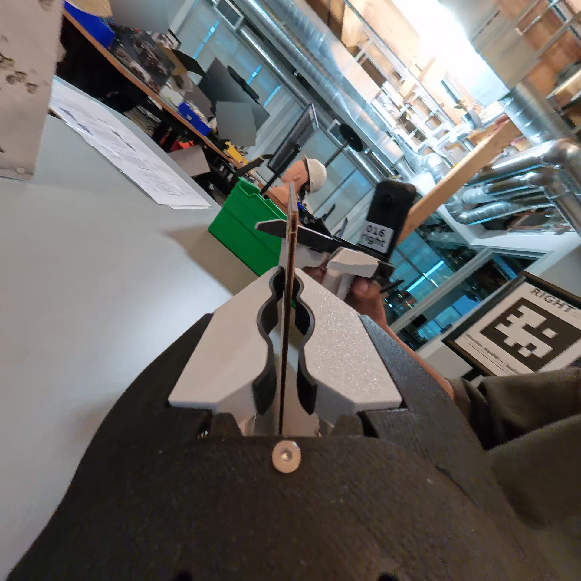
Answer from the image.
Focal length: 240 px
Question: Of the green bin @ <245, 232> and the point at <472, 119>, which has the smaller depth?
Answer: green bin @ <245, 232>

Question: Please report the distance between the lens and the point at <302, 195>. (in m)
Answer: 1.78

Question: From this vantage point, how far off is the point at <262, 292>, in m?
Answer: 0.11

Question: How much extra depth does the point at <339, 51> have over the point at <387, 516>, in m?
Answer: 3.74

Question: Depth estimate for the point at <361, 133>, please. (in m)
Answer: 4.78

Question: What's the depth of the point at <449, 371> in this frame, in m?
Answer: 2.54

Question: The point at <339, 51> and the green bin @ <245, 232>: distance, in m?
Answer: 5.01

